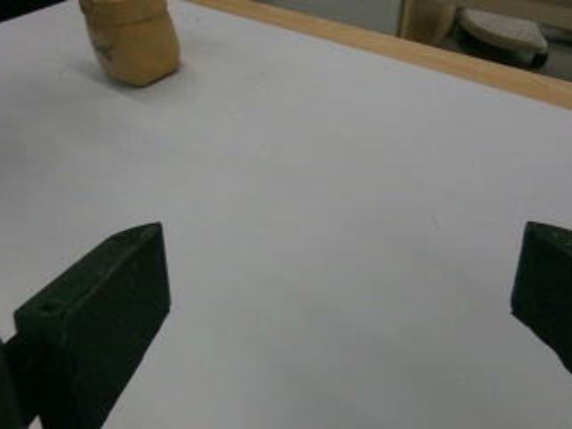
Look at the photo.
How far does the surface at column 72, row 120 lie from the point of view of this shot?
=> about 34.2cm
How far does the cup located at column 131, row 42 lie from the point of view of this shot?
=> about 34.3cm
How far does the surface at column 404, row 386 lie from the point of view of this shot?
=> about 17.5cm
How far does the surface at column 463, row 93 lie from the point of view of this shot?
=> about 34.3cm
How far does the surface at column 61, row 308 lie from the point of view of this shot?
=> about 6.2cm
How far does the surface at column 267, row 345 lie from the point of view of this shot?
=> about 19.3cm
